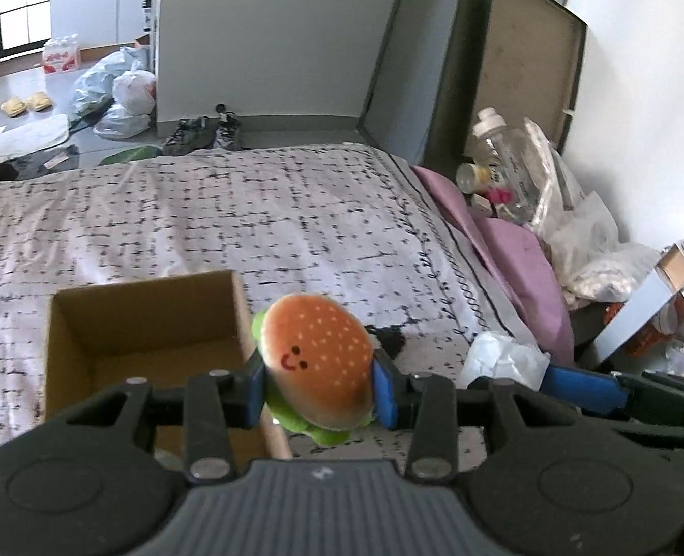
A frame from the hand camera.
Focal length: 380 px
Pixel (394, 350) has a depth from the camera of 38.4cm.
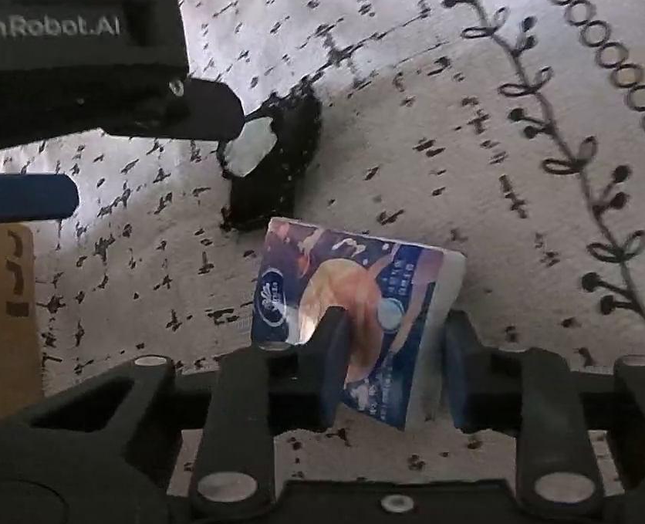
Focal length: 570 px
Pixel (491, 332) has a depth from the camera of 16.2cm.
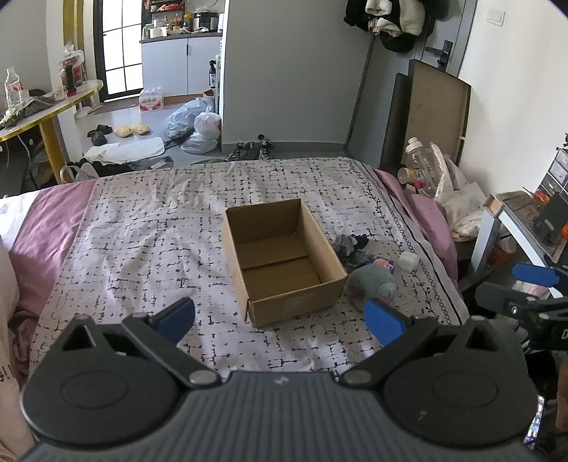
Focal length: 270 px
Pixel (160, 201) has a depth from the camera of 64.6cm.
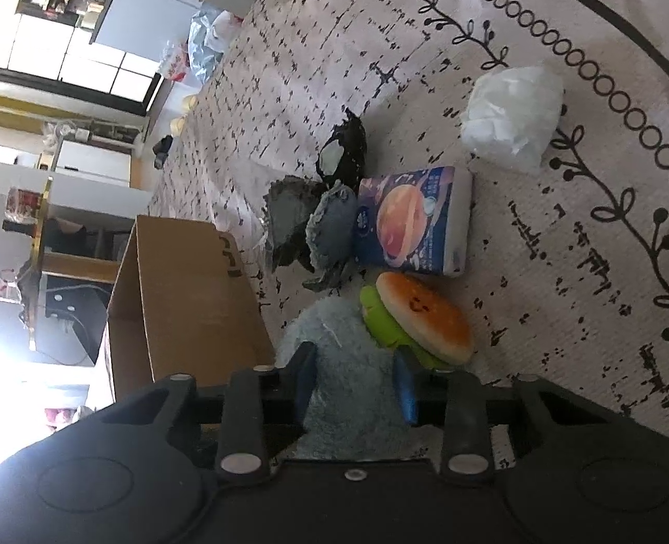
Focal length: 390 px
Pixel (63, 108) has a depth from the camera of 255.4cm.
